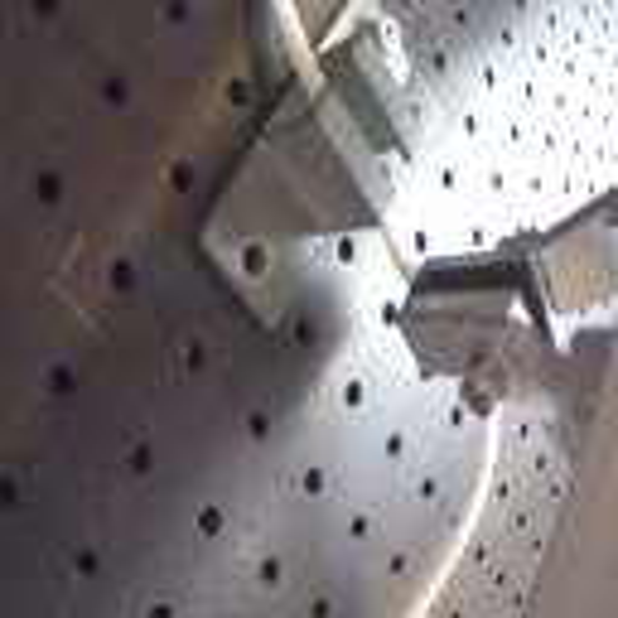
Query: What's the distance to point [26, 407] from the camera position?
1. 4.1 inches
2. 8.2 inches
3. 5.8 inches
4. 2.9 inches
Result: 1
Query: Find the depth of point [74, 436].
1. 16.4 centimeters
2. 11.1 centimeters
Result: 2
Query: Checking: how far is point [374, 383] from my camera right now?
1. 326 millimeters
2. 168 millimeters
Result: 2
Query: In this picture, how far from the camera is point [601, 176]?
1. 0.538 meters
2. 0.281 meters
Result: 2
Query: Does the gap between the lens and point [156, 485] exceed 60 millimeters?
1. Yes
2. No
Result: 1
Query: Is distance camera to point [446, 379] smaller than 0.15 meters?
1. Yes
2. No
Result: 2
